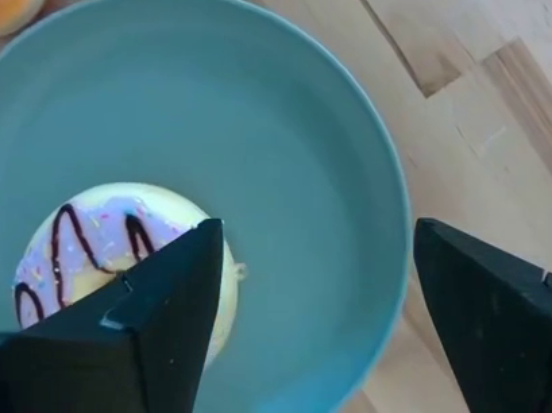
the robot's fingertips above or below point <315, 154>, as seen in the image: below
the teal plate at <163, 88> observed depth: 180 mm
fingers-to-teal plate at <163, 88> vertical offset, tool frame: up: 24 mm
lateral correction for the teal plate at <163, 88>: left
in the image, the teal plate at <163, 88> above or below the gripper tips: above
